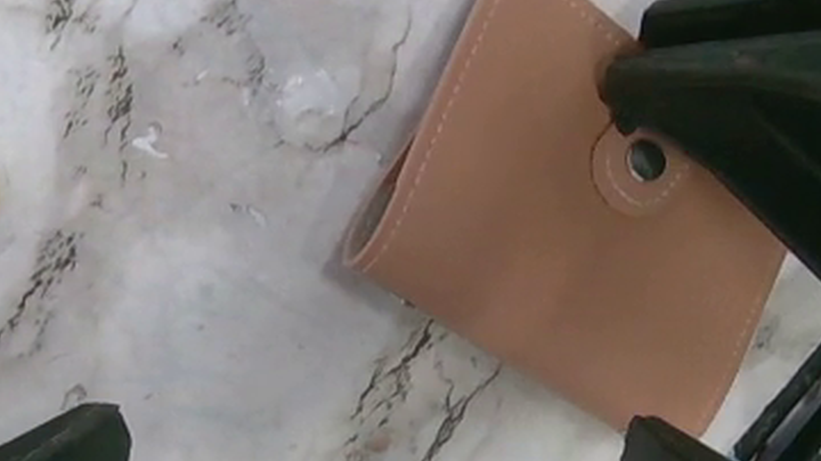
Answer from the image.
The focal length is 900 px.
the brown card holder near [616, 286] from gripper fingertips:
8 centimetres
